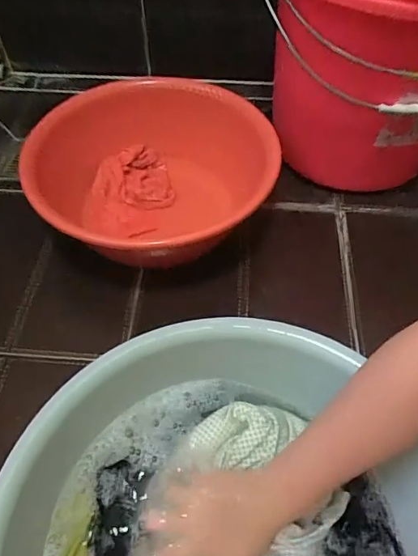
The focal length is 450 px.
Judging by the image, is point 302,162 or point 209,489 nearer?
point 209,489

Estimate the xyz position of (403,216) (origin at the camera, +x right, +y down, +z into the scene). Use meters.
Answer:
(0.313, -0.099, 0.733)

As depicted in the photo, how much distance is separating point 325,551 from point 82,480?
23.4 cm

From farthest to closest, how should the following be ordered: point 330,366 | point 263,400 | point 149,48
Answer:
point 149,48, point 263,400, point 330,366

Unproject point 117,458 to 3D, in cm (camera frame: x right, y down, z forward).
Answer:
(-9.0, 17.6, 44.0)

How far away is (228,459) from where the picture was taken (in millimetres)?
443

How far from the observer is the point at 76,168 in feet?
2.45

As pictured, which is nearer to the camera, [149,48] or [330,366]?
[330,366]

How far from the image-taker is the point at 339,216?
740mm

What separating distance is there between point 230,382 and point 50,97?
79.1 cm

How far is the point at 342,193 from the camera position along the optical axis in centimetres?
76.0

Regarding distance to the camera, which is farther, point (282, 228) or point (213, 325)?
point (282, 228)

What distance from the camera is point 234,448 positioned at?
44.5 centimetres

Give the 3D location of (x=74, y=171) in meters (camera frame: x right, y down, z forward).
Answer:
(-0.220, -0.176, 0.745)

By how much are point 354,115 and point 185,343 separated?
1.330 feet

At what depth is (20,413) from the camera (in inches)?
22.37

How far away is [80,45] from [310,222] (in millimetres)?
618

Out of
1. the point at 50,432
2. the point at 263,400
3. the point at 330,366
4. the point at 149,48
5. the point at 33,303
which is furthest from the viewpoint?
the point at 149,48

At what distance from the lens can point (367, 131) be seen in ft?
2.13

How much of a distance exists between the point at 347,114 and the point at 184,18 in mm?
415

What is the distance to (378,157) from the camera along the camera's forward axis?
27.21 inches

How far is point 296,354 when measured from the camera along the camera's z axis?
1.478 ft

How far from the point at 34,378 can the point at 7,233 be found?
0.30m
